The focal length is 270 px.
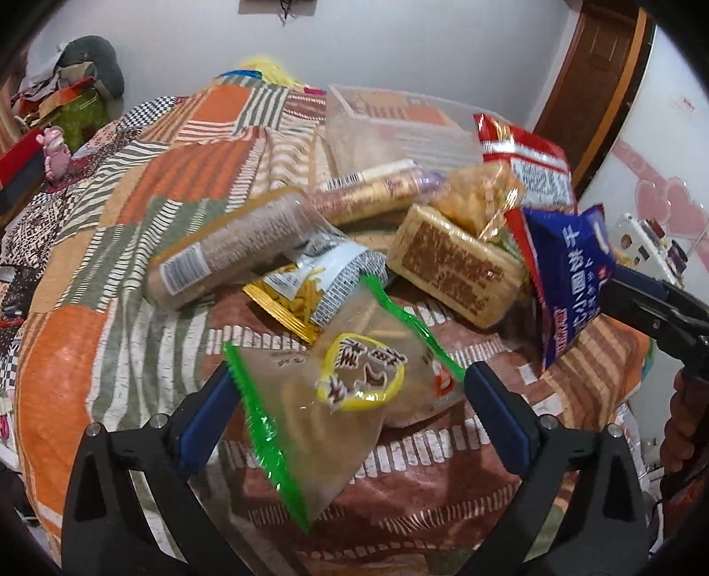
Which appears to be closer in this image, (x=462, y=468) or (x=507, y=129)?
(x=462, y=468)

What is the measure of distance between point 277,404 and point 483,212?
142 millimetres

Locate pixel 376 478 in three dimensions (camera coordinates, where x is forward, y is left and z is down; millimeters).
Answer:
(100, -10, 86)

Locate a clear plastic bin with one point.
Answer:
(390, 129)

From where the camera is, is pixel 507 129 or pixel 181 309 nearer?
pixel 181 309

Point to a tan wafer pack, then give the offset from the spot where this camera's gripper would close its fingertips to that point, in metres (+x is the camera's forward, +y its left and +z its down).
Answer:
(452, 266), offset (0.003, -0.050, -0.045)

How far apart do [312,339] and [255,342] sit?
32mm

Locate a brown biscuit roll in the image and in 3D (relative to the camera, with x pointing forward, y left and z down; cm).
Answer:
(231, 253), at (14.4, 7.1, -1.9)

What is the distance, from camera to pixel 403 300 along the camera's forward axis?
15.1 centimetres

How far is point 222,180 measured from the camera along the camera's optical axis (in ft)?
0.807

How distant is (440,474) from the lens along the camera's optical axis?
0.317 feet

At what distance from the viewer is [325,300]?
0.139 metres

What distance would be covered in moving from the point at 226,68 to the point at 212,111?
1.011 meters

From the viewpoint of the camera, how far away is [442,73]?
4.188 feet

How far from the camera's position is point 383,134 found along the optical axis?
187 millimetres

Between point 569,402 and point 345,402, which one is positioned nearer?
point 345,402

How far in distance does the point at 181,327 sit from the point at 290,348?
7.3cm

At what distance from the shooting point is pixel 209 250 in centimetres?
14.0

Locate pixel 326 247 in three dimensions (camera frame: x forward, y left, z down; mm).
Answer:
(156, 17, -22)

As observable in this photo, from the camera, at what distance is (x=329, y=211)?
7.19 inches
